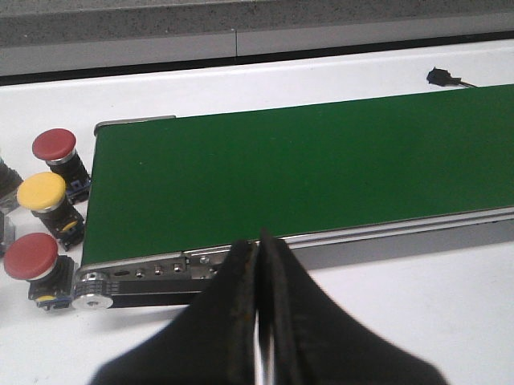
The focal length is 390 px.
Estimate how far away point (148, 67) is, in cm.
54.8
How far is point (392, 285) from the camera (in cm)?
36.5
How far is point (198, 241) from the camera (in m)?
0.31
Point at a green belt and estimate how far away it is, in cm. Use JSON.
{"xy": [289, 172], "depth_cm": 35.8}
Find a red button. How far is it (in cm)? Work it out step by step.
Pixel: (54, 144)
Endpoints: (32, 144), (75, 144)
Size in pixels = 75 − 32 = 43 px
Physical size ≈ 3.8 cm
Distance = focal length × physical size / size in pixels = 390 × 3.8 / 43 = 34.5 cm
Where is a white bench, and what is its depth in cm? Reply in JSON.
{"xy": [417, 289], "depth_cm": 36.3}
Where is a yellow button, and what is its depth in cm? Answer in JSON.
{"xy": [42, 191], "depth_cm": 33.3}
